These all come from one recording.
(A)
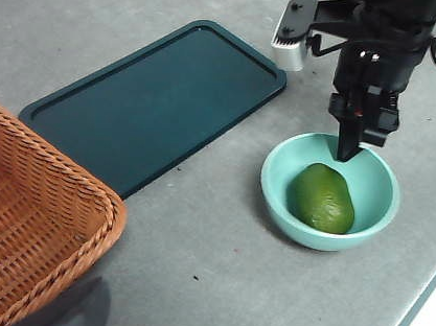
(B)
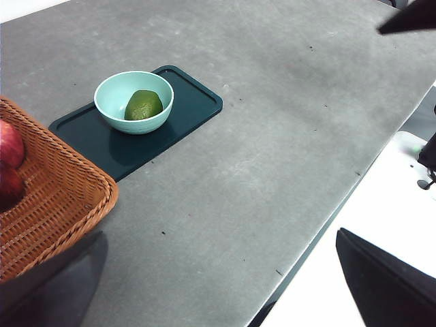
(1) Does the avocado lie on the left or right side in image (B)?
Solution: left
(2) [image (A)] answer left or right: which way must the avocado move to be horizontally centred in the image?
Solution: left
